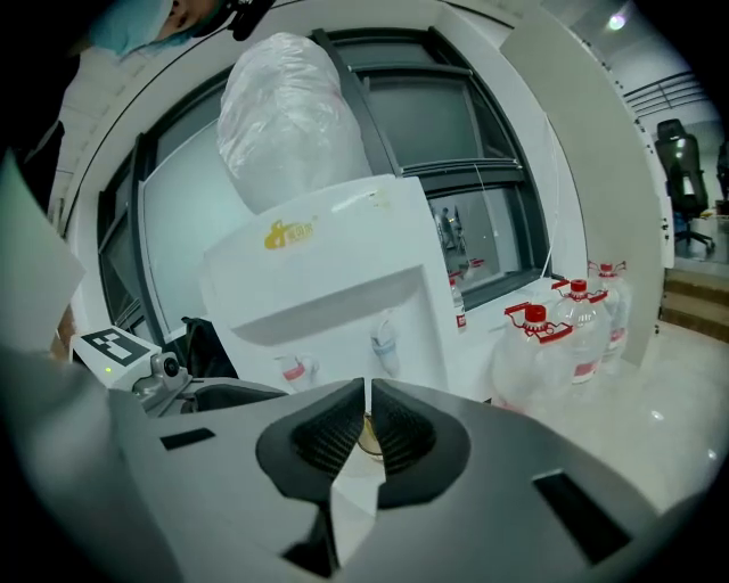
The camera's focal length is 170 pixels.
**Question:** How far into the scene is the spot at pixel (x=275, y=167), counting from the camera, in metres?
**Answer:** ~0.185 m.

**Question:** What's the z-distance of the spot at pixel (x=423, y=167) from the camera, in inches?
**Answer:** ~27.9 in.

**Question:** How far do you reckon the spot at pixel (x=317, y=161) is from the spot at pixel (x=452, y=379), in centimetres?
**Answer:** ~35.4 cm.

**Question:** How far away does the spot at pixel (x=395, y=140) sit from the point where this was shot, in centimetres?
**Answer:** ~77.8 cm.

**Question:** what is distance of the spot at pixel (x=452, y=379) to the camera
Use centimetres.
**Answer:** ~21.5 cm.

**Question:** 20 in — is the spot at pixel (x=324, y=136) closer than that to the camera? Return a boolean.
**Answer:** True

